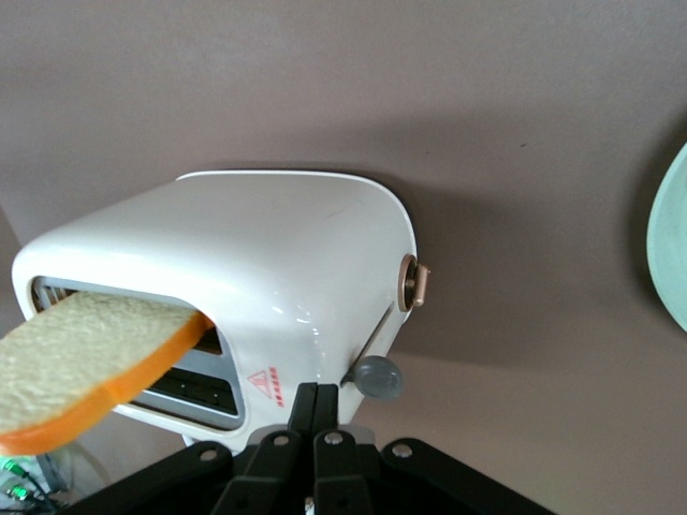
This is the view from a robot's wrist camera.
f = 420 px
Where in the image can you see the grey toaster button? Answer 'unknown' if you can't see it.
(x=376, y=376)
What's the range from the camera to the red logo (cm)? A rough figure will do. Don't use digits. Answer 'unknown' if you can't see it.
Twenty centimetres.
